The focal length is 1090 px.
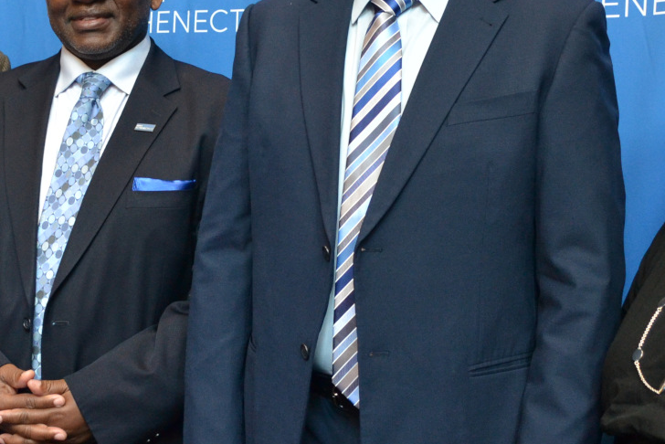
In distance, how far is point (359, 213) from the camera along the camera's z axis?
1.57 metres

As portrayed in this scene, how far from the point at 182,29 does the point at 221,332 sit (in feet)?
3.86

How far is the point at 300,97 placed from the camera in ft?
5.31

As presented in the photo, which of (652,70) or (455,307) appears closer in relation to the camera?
(455,307)

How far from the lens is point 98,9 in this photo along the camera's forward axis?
6.51 feet

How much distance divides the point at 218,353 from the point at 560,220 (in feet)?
1.77

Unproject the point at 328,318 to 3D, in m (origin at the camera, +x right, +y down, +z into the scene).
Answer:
(-0.01, 0.14, 1.58)

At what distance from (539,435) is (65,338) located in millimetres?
848

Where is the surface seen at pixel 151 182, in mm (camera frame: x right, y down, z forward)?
(-322, -71, 1913)

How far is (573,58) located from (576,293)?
325 millimetres

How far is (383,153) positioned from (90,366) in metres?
0.63

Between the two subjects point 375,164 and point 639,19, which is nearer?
point 375,164

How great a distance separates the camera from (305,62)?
1641 mm

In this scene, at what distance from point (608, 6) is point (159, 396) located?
1124 millimetres

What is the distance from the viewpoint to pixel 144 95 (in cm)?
199

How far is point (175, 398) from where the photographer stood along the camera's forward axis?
1.83 metres

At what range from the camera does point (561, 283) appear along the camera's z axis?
149 cm

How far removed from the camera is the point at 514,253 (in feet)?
5.00

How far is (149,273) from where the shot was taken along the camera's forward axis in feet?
6.25

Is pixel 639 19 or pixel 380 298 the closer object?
pixel 380 298

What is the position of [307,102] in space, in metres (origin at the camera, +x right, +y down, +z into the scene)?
(-0.04, -0.18, 1.61)
